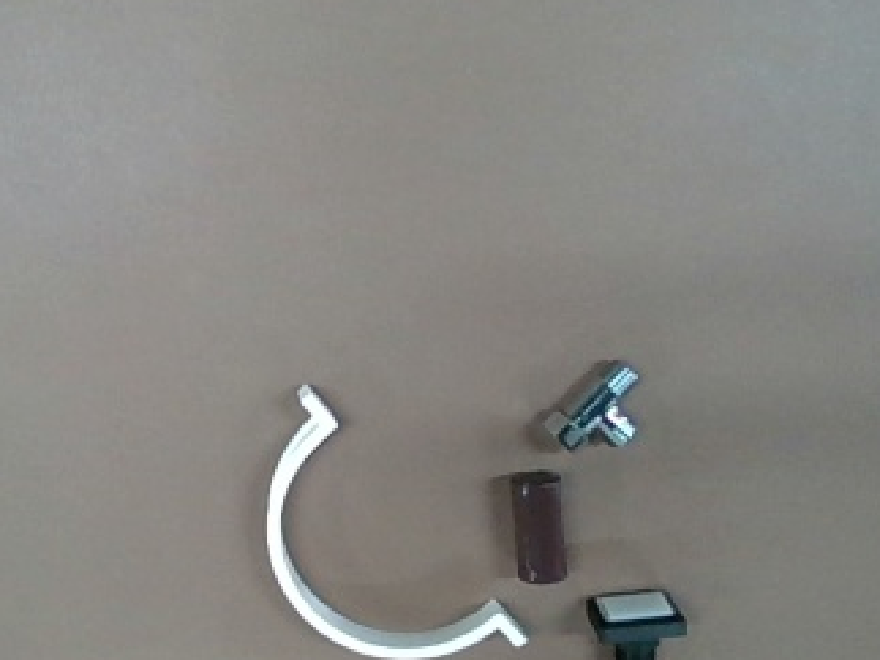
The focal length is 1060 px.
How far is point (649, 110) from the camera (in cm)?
59.8
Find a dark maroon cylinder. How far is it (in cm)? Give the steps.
Position in the image: (538, 525)
Opposite edges: (534, 471), (542, 583)
Apparent span = √((542 - 534)² + (583 - 471)²) = 112 px
True span ≈ 6.6 cm
Distance = focal length · true span / apparent span = 1060 · 6.6 / 112 = 62.5 cm
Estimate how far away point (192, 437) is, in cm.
62.6
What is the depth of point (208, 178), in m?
0.603
